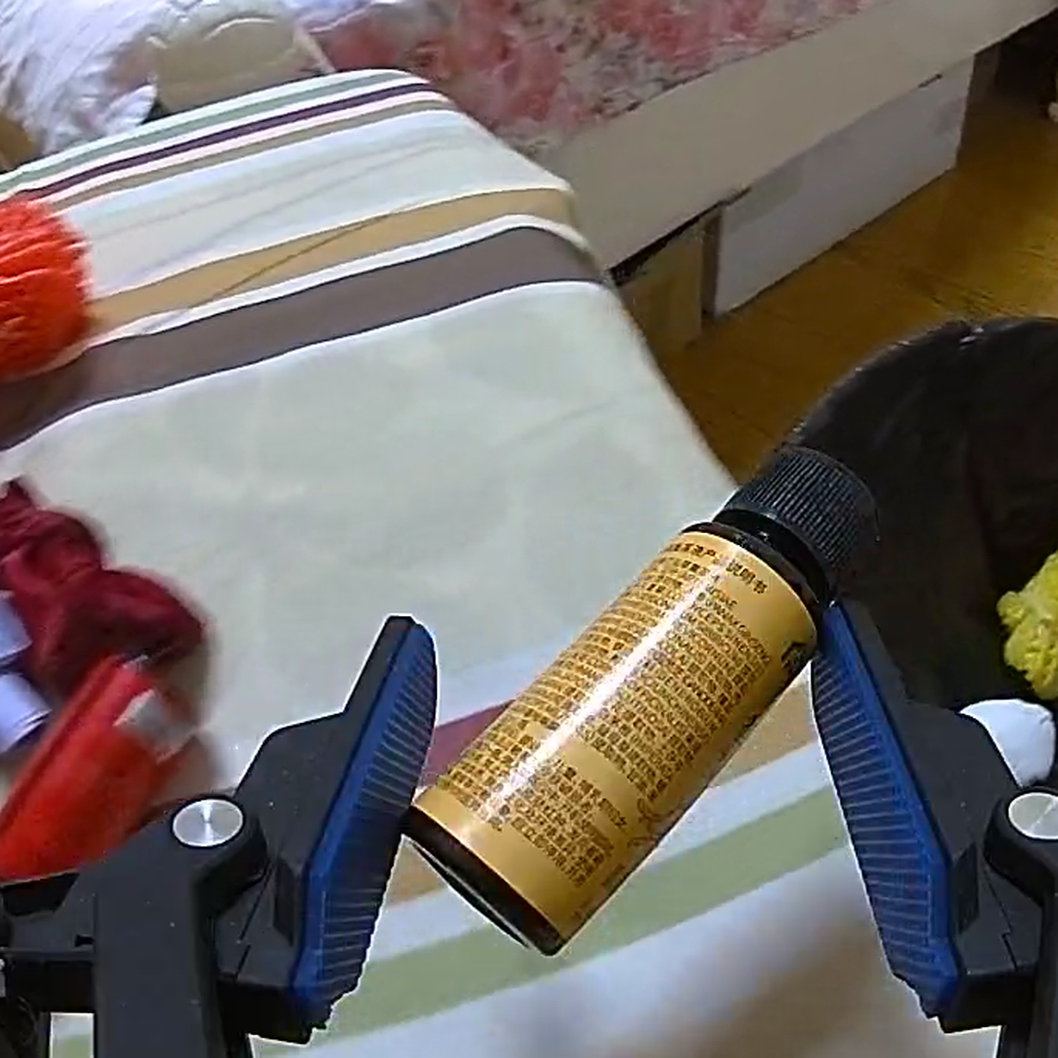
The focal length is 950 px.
What does the small amber bottle measure across? No need to be exact.
22 millimetres
Which lies at a shorter distance from the camera: the small amber bottle or the black cap?
the small amber bottle
